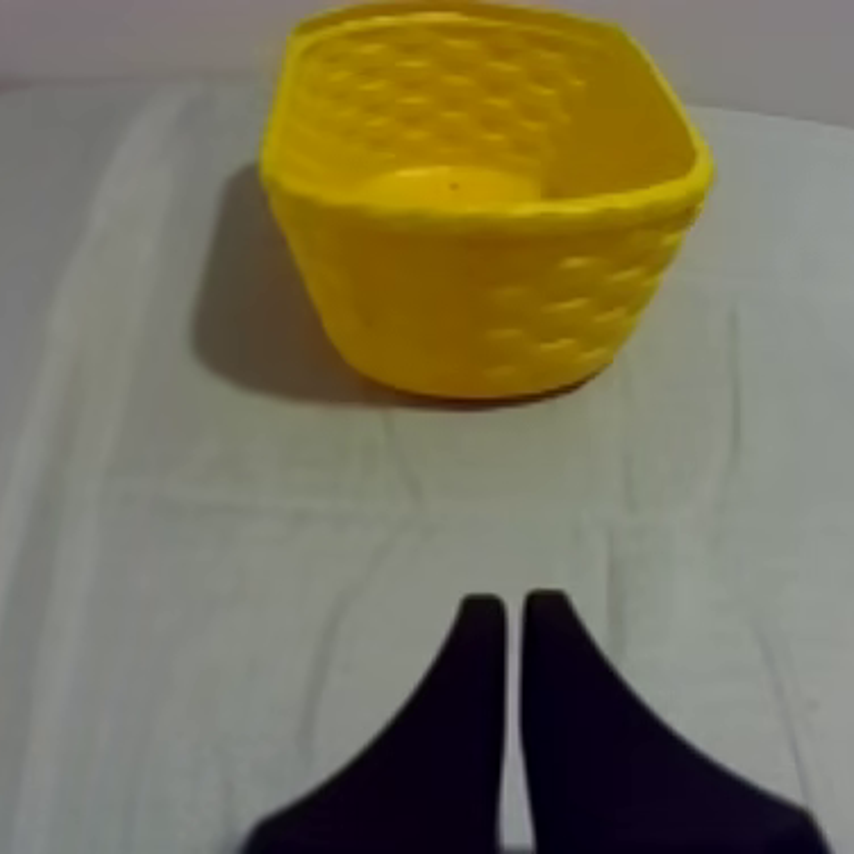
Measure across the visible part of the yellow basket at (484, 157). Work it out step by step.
Physical size ≈ 17.2 cm
Edges: (271, 199), (700, 199)
Size in pixels = 700 - 271 = 429 px
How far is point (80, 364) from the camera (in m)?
0.399
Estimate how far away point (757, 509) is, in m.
0.375
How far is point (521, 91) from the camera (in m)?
0.505
